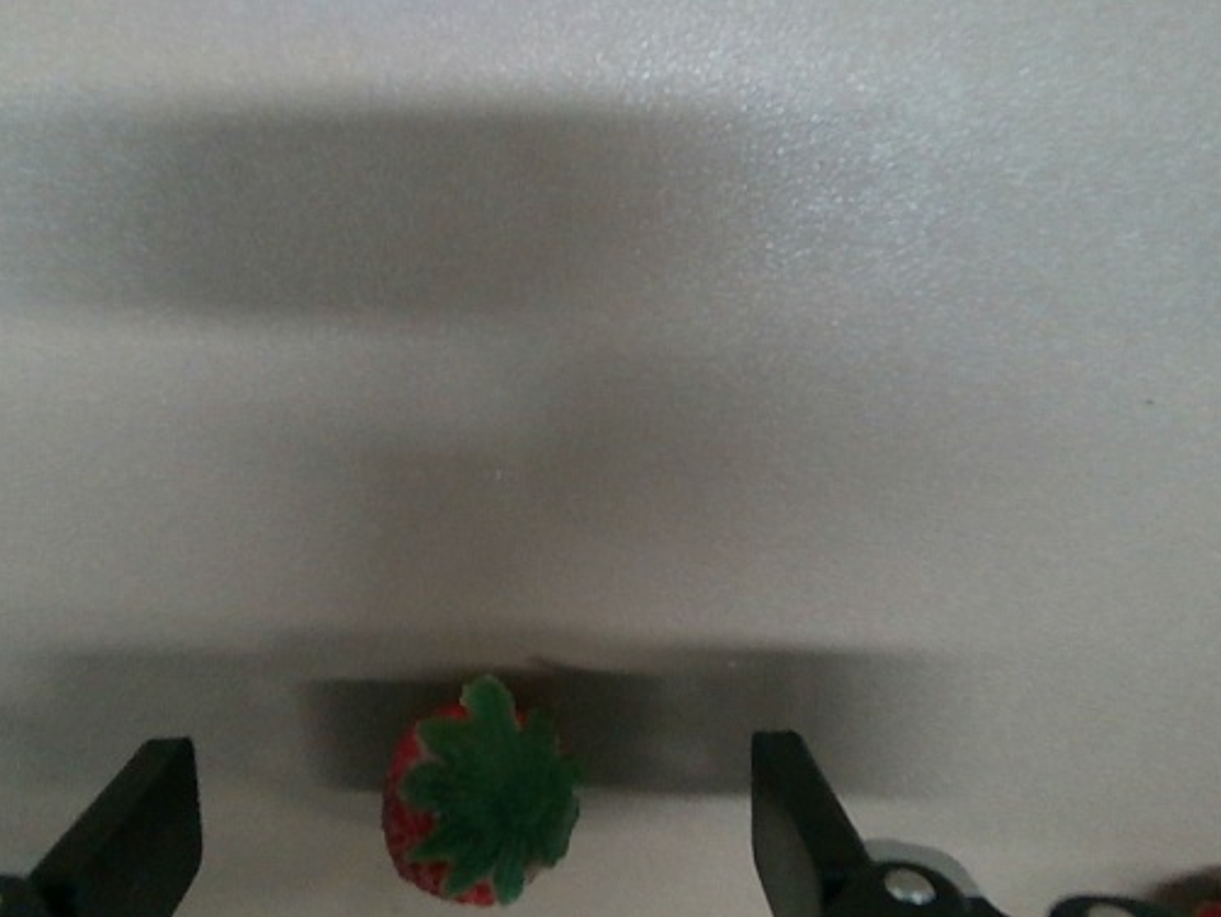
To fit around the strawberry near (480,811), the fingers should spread 0.03 meters.
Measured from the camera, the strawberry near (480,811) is 0.15 meters away.
